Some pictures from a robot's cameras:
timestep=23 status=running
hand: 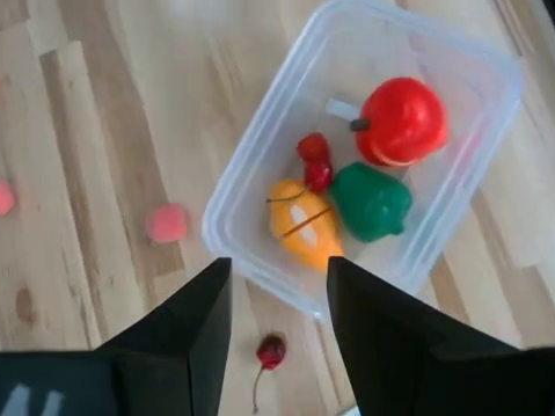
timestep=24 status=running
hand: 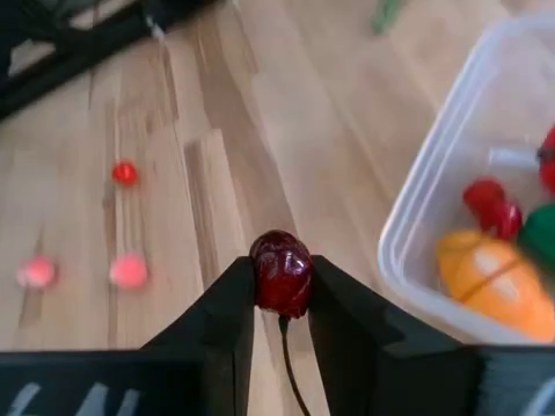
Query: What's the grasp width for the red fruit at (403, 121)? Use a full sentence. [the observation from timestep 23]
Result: Edge to edge, the red fruit at (403, 121) spans 50 millimetres.
